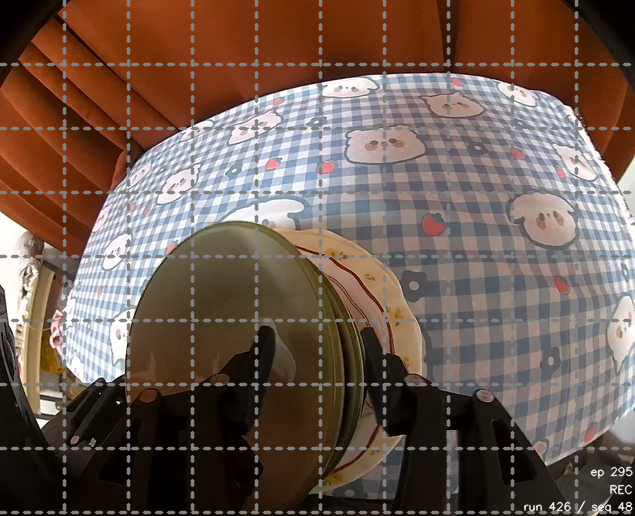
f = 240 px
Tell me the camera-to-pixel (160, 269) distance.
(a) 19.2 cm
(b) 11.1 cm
(b)
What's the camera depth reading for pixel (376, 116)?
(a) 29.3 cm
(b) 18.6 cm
(a)
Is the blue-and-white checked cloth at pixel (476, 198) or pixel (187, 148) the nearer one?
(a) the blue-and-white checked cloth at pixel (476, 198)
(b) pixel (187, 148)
(a)
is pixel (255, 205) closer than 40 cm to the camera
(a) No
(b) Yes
(b)
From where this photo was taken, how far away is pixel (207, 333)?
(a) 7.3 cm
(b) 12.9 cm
(b)
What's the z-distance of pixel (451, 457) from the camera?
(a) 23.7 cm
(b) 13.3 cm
(b)
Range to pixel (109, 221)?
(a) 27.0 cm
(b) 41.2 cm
(b)
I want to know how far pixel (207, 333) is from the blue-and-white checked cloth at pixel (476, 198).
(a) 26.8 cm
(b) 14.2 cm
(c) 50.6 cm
(a)
